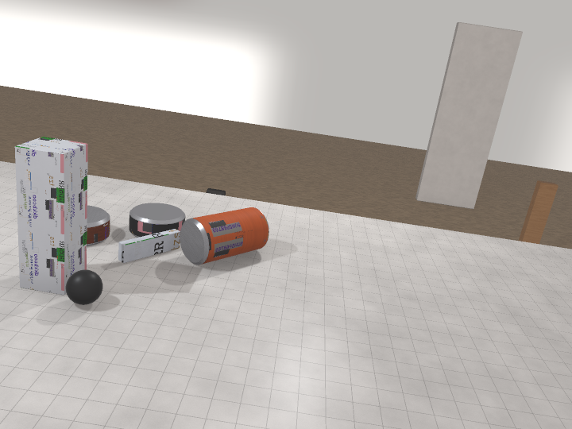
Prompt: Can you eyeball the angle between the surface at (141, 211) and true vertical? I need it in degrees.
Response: Approx. 90°

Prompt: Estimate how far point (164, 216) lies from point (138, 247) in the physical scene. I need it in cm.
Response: Approx. 9.0 cm

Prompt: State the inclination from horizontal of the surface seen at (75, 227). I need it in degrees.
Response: Approx. 90°

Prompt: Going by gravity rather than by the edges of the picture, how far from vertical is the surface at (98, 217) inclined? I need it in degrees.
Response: Approx. 88°

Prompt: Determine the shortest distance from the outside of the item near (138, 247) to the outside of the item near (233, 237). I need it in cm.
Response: Approx. 1.6 cm

